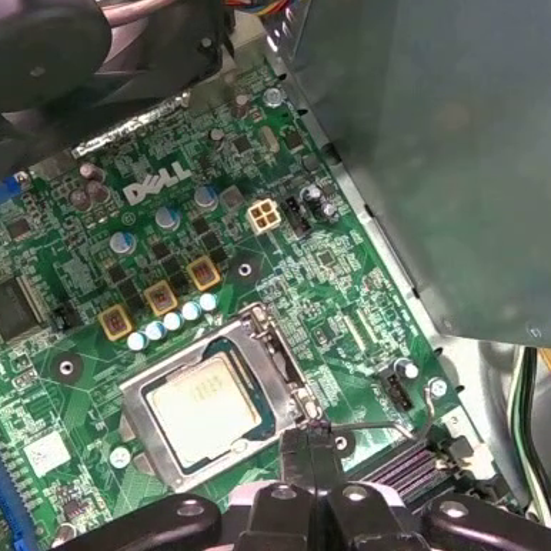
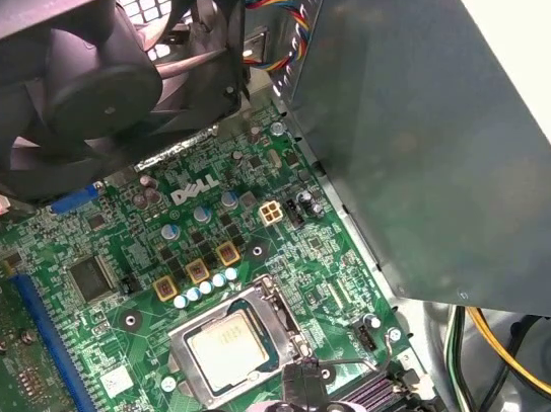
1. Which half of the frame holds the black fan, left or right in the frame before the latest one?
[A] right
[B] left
[B]
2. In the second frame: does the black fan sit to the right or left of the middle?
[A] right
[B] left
[B]
